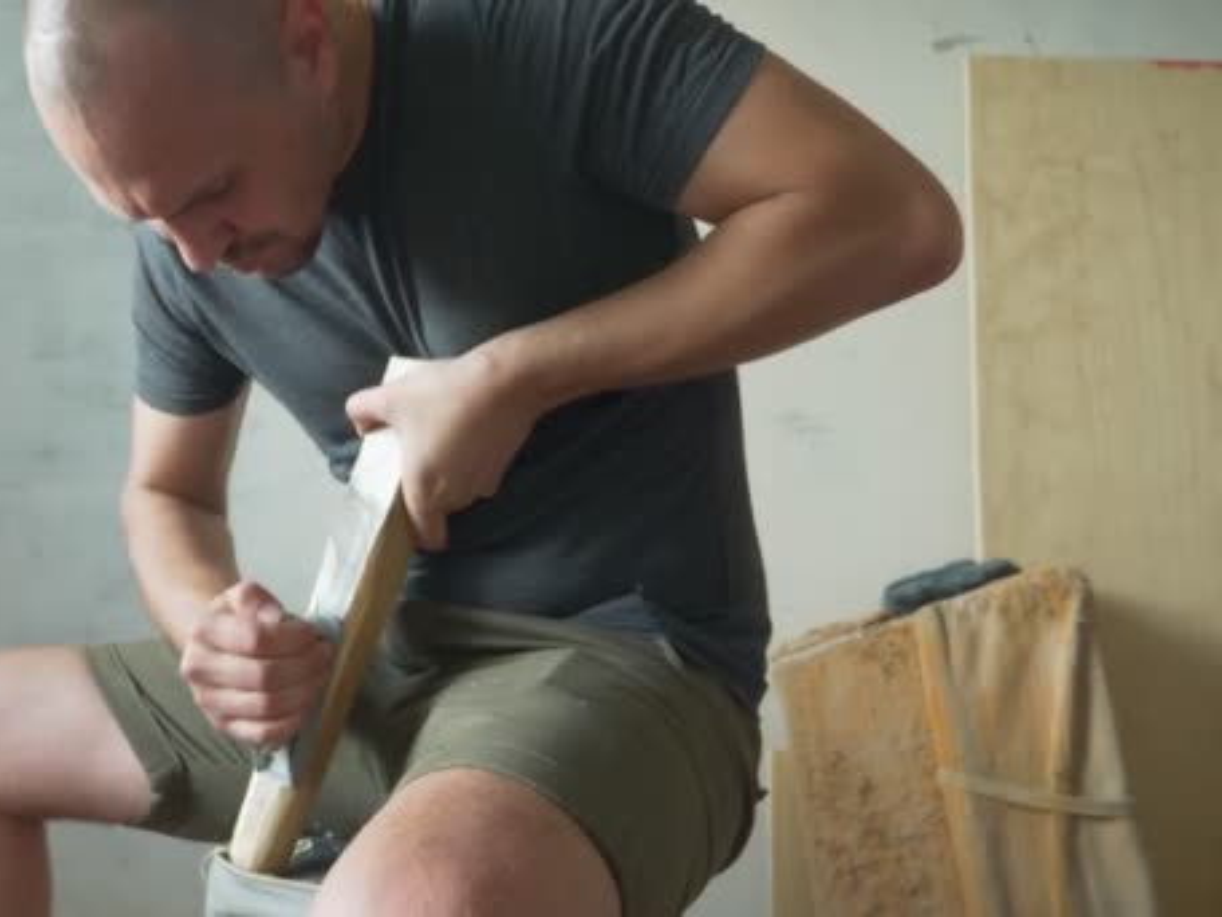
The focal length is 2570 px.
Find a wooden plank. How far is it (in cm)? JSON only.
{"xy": [357, 628], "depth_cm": 146.1}
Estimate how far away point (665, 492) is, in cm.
151.0
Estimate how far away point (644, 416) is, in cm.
151.5
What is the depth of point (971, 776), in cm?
216.4
